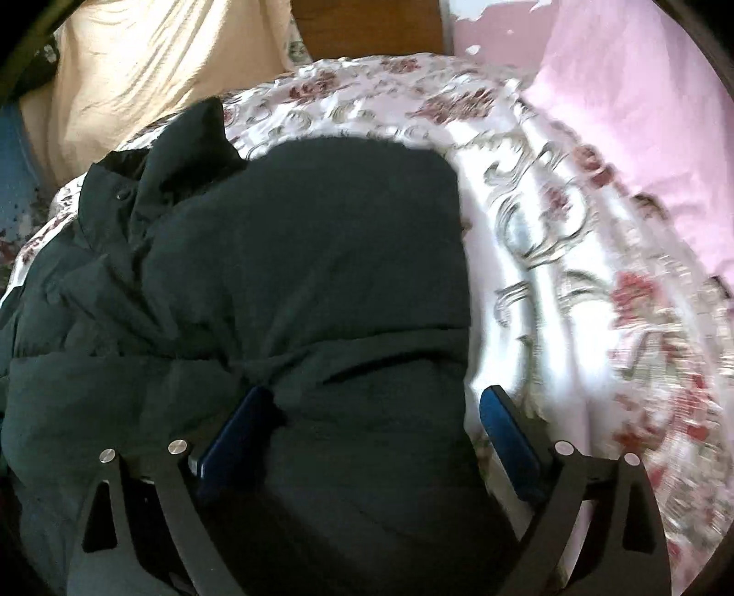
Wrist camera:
At what distance from the camera does the spot at <486, 158> appear? No need to be exact. Say it as you would aloud.
Answer: Two hundred eight millimetres
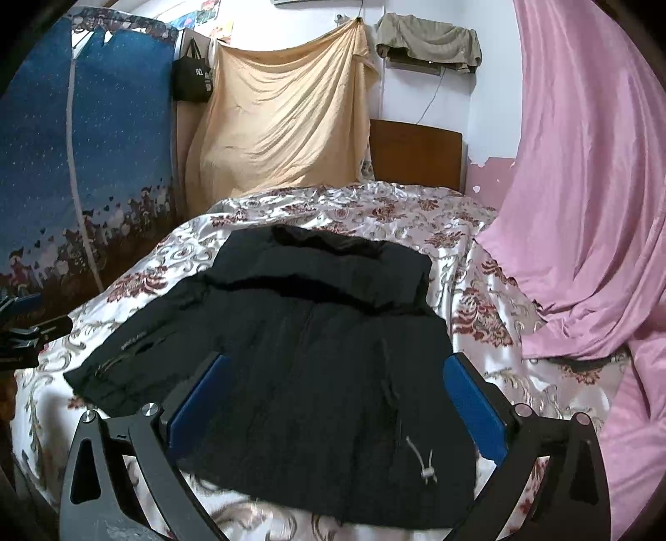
At what distance from the camera does the spot at <227, 191> appear? No need to be exact. Say it as you would aloud.
Answer: One thousand three hundred sixty-five millimetres
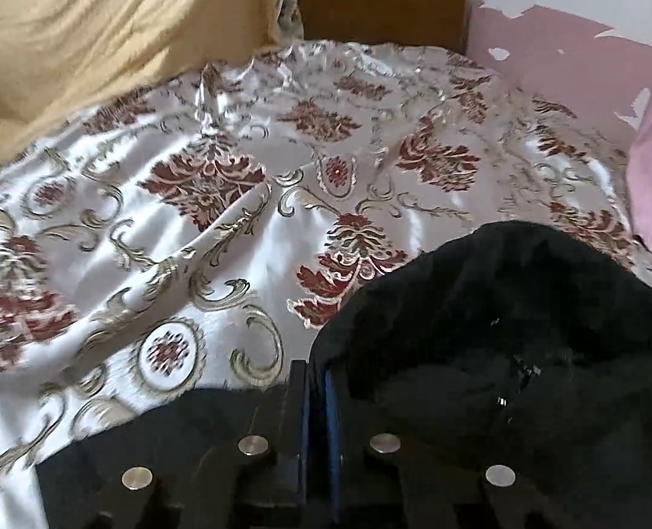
At what distance from the camera does the spot at <412, 23> appear? No need to be exact. Say it as you would aloud.
Answer: One thousand two hundred four millimetres
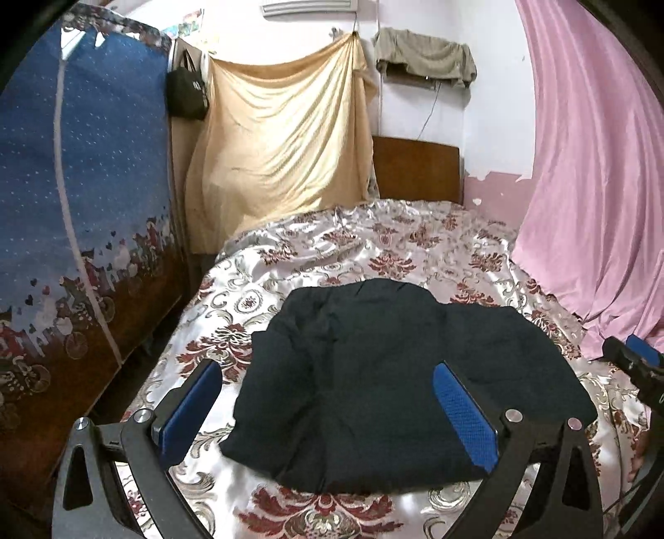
At what distance from the camera does the spot at <529, 166> appear? No need to be exact. Say it as you would aloud.
Answer: Nine hundred fifty-five millimetres
